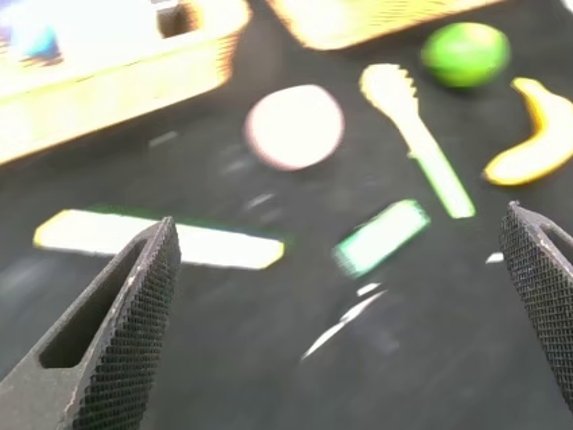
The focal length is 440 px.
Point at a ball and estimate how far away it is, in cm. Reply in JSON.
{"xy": [293, 130], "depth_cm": 35.2}
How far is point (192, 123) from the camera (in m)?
0.358
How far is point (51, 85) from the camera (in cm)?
26.3
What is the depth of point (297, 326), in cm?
31.9
